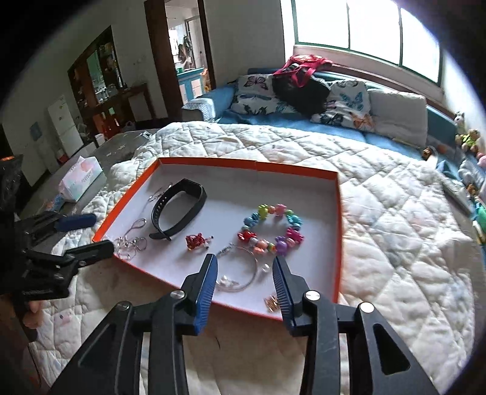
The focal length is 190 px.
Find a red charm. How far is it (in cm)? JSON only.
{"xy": [194, 240], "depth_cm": 17.3}
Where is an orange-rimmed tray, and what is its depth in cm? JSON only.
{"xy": [237, 185], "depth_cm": 22.8}
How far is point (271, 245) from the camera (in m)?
0.161
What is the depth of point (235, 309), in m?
0.112
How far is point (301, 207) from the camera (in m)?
0.193
